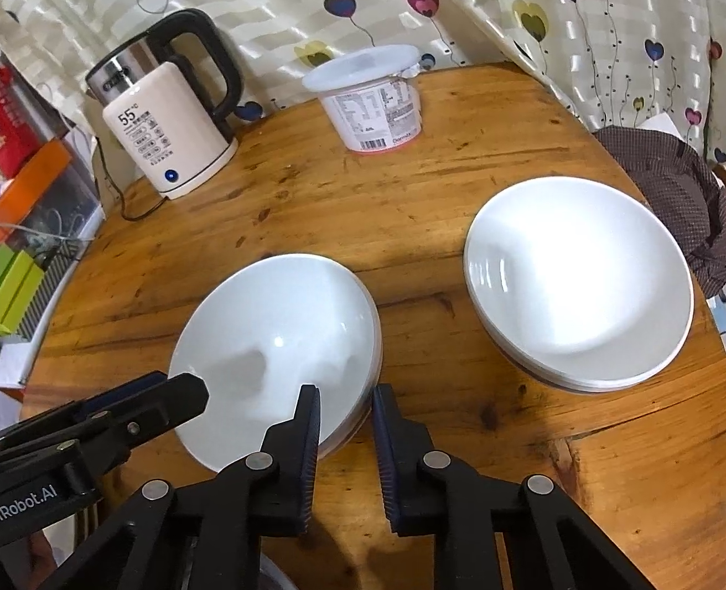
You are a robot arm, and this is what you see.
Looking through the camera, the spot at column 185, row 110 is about 35.3 cm away.
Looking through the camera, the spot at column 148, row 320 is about 28.5 cm away.
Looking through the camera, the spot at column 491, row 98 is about 34.1 cm away.
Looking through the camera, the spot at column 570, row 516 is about 5.3 cm away.
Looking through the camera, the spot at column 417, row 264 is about 22.8 cm away.
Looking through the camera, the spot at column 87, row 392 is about 25.8 cm away.
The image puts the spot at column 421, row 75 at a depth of 43.5 cm.
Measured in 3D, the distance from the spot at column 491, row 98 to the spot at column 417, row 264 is 27.2 cm.
